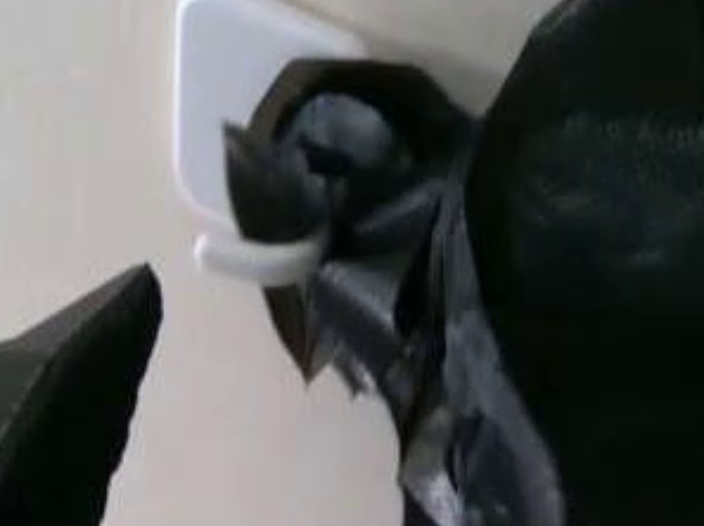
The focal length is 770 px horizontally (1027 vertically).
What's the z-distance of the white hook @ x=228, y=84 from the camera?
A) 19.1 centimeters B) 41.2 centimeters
A
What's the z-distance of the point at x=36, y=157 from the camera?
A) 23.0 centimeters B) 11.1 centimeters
A
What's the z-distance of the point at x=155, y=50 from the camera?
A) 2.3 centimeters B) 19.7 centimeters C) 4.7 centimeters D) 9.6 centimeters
B
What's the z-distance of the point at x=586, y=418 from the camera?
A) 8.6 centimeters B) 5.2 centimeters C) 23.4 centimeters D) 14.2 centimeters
D
